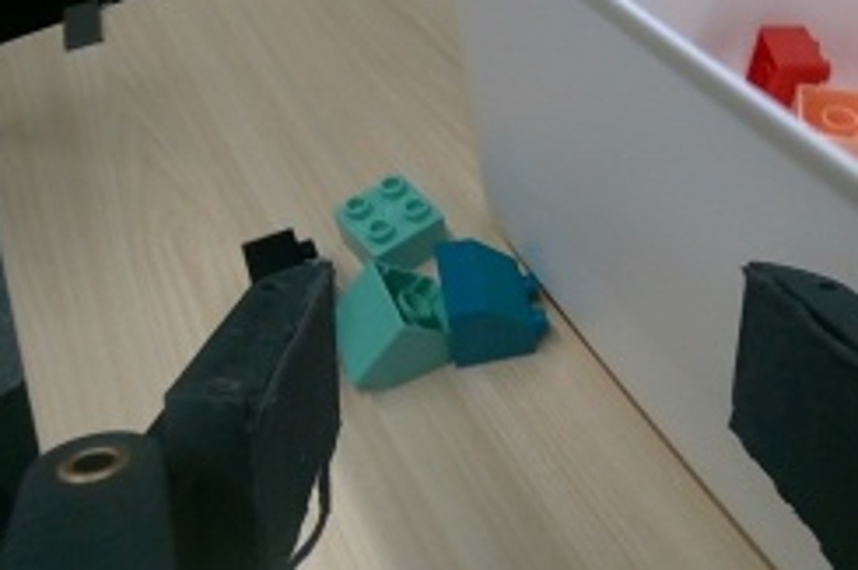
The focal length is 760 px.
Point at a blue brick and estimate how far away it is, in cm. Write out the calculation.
Pixel: (492, 291)
Endpoints: (486, 246), (502, 357)
Apparent span = sqrt((502 - 486)^2 + (357 - 246)^2) = 112 px
True span: about 3.8 cm
Distance from the camera = focal length * true span / apparent span = 760 * 3.8 / 112 = 25.8 cm
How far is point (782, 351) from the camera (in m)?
0.083
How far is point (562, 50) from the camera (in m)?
0.172
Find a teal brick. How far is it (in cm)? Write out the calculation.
Pixel: (393, 225)
Endpoints: (357, 193), (424, 259)
Apparent span = sqrt((424 - 357)^2 + (259 - 193)^2) = 94 px
True span: about 3.6 cm
Distance from the camera = focal length * true span / apparent span = 760 * 3.6 / 94 = 29.1 cm
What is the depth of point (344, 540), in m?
0.231
